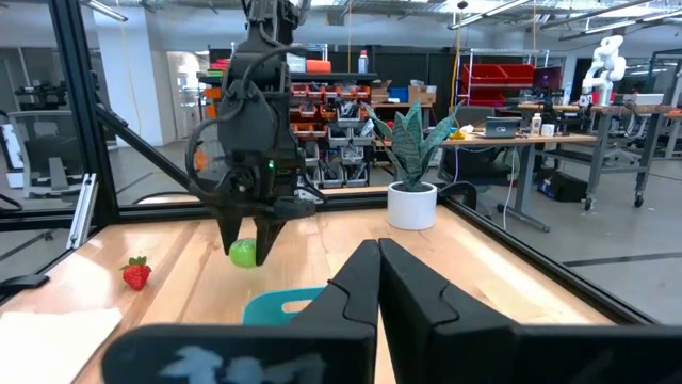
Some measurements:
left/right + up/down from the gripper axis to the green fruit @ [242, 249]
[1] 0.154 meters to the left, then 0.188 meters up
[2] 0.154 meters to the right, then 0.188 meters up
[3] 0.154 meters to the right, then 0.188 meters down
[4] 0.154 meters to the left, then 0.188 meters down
[4]
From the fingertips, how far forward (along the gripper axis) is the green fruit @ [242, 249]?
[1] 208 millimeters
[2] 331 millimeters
[2]
